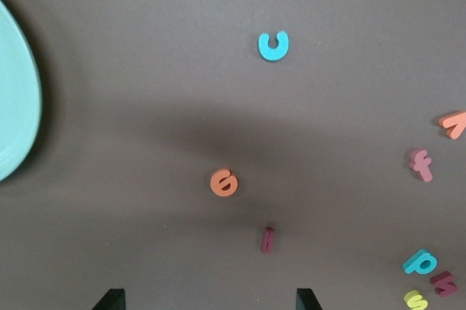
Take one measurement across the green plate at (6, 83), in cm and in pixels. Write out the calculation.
Actual span: about 13.1 cm
Opposite edges: (6, 8), (6, 175)
Apparent span = 175 - 8 = 167 px
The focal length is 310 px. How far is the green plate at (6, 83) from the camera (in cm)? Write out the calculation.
Distance = focal length * actual span / apparent span = 310 * 13.1 / 167 = 24.3 cm
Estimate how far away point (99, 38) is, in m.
0.254
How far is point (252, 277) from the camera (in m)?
0.338
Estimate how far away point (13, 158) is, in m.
0.267
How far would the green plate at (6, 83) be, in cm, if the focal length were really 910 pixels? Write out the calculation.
Distance = focal length * actual span / apparent span = 910 * 13.1 / 167 = 71.4 cm
